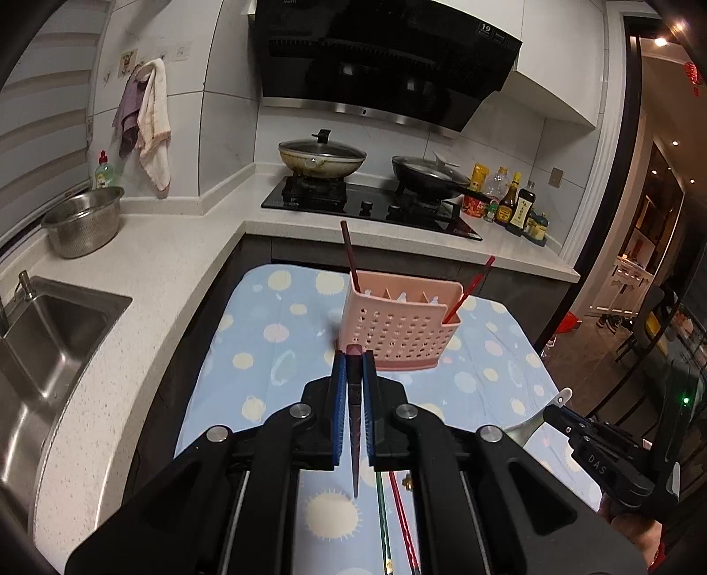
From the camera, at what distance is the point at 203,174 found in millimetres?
635

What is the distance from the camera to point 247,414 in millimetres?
316

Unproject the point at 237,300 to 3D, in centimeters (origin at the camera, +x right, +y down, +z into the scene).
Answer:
(-23.0, 2.6, 50.5)

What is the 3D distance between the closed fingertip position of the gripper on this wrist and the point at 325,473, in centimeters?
24.4

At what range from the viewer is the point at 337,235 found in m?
0.734

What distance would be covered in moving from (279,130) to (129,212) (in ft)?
2.442

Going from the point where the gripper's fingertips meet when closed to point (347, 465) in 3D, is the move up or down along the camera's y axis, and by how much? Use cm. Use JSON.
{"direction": "down", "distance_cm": 19.0}

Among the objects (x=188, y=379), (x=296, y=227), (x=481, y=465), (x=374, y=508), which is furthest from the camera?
(x=296, y=227)

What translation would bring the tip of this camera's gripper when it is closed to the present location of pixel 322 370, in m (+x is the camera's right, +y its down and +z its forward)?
(-0.048, 0.096, 0.278)

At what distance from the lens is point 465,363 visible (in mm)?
477

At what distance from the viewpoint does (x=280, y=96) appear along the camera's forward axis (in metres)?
0.904

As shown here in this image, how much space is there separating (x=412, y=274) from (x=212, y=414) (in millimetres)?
690

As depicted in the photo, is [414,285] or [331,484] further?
[414,285]

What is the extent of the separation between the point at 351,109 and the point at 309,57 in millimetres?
303

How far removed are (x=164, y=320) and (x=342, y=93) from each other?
3.399 feet

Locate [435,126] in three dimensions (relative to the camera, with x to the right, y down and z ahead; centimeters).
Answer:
(36.3, -71.0, 101.7)

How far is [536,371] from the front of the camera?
0.481 m

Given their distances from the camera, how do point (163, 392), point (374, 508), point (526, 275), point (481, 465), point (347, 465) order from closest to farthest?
1. point (481, 465)
2. point (374, 508)
3. point (347, 465)
4. point (163, 392)
5. point (526, 275)

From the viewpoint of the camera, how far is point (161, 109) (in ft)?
1.492

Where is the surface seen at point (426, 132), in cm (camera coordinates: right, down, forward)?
(34.1, -72.1, 109.2)

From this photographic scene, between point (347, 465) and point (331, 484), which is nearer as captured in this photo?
point (331, 484)

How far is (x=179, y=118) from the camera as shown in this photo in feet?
1.652

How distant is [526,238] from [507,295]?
39.9 cm

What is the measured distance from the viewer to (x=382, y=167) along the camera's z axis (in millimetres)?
1186

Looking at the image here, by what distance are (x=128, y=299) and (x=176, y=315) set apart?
118 mm

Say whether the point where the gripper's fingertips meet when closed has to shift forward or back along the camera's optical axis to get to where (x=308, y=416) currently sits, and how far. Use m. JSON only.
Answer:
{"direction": "back", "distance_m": 0.055}
